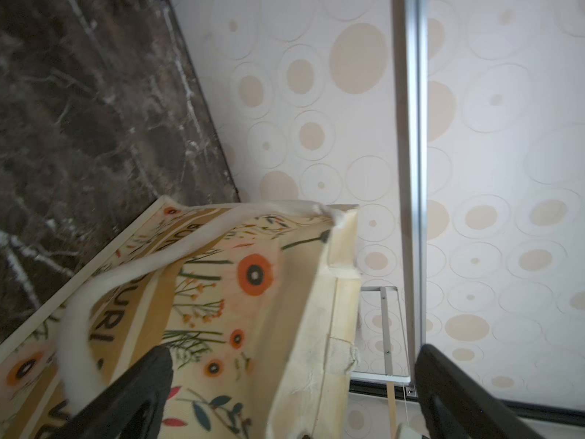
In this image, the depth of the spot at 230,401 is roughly 16 cm.
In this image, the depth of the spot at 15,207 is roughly 24 cm.
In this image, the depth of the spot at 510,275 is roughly 58 cm.
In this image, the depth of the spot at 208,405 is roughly 16 cm.
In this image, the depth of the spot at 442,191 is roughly 53 cm.
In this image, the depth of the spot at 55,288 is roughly 26 cm.
